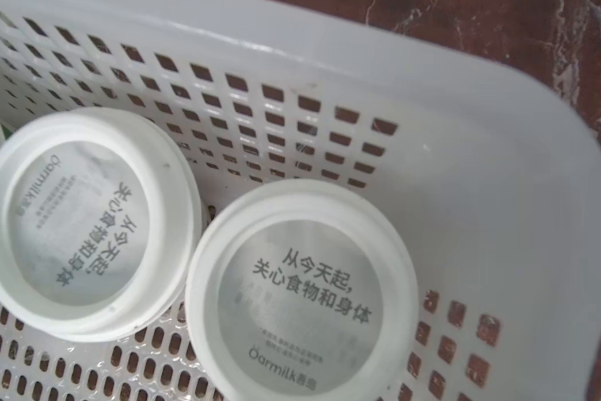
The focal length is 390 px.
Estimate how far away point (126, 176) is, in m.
0.122
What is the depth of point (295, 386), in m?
0.115
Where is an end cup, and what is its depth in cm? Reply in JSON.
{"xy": [301, 303], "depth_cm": 11.7}
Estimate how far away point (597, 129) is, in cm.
17.9
